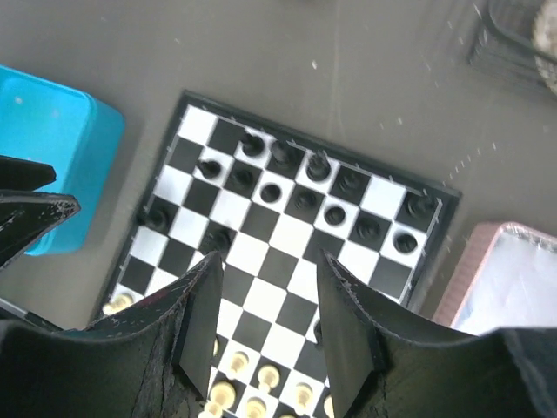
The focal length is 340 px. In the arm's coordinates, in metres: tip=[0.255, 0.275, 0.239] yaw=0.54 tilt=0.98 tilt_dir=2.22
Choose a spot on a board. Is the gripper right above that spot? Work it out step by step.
Board: pixel (288, 235)
Spot straight below the gripper: (304, 251)
Error right in the image ≈ -0.016 m
Error up in the image ≈ 0.016 m
Image right, in the arm's axes = (cos(yaw), sin(yaw)) = (cos(0.54), sin(0.54)) = (0.858, 0.514)
Image up, in the arm's axes = (-sin(yaw), cos(yaw)) = (-0.514, 0.858)
Move = error right × image right + error up × image up = -0.016 × (0.858, 0.514) + 0.016 × (-0.514, 0.858) = (-0.022, 0.006) m
New position = tip + move = (0.255, 0.275) + (-0.022, 0.006) = (0.233, 0.281) m
Length of the move = √((-0.022)² + 0.006²) = 0.023 m
Lined up (within 0.02 m)? 0.023 ≥ 0.02, so no
